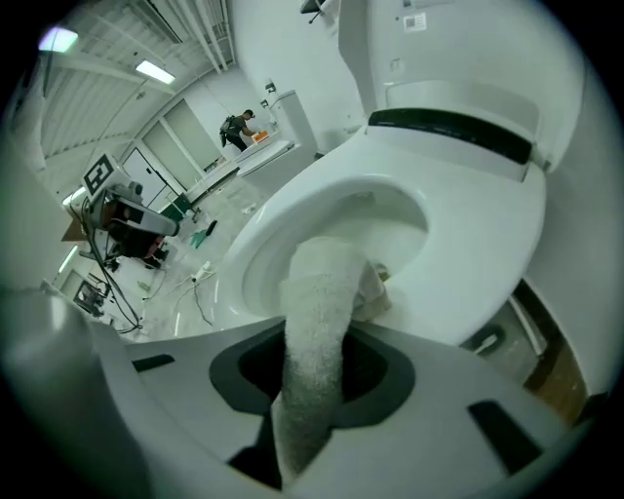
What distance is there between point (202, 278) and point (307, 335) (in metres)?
1.38

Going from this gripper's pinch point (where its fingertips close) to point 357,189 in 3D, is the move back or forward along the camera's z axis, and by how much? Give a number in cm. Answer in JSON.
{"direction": "forward", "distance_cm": 17.3}

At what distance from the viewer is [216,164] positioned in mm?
3422

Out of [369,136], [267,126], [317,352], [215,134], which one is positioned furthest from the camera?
[215,134]

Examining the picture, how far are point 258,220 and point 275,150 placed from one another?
0.82 m

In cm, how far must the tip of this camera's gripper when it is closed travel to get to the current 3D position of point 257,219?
23.6

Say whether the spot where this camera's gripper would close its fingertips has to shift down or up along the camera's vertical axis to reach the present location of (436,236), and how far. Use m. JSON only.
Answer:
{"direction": "up", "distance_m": 0.066}

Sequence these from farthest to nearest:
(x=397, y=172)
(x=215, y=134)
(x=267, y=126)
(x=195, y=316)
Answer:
(x=215, y=134)
(x=267, y=126)
(x=195, y=316)
(x=397, y=172)

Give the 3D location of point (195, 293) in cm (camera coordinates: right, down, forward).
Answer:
(-94.3, 38.9, 100.8)

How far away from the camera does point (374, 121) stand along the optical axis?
23.9 centimetres

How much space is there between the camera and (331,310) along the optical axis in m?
0.07

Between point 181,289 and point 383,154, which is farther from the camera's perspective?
point 181,289

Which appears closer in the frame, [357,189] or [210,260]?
[357,189]

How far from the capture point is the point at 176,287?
3.975ft

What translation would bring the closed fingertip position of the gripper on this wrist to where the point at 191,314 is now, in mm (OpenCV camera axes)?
(-899, 466, 786)

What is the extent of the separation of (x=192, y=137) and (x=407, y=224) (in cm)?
494.3

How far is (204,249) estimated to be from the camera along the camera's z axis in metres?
1.39

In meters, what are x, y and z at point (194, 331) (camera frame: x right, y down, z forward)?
(-0.802, 0.594, 0.785)

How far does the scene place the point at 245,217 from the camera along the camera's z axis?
1382 millimetres

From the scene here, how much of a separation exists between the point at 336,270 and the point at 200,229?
239.4 centimetres

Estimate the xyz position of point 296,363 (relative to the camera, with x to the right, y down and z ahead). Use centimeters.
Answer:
(-0.7, 6.2, 6.7)

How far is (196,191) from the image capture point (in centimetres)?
354.4

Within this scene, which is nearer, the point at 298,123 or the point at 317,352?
the point at 317,352

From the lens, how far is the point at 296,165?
90.6 cm

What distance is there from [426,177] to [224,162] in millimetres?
4693

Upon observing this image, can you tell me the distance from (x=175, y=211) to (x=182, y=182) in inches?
52.78

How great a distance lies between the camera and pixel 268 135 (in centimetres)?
126.2
